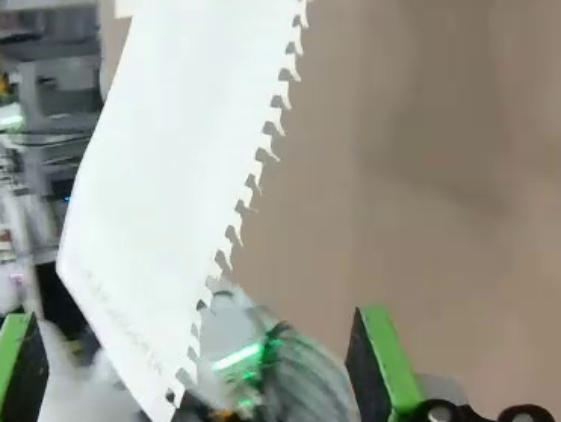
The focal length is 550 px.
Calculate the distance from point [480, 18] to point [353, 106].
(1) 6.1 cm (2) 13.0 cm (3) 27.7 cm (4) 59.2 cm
2
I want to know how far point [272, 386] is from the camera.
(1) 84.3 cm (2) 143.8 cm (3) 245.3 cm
1
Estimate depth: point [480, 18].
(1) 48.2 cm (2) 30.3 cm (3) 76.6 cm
2
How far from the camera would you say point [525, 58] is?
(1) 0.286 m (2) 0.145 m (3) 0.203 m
1
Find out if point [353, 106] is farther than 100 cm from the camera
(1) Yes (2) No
2
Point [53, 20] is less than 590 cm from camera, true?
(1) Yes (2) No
1
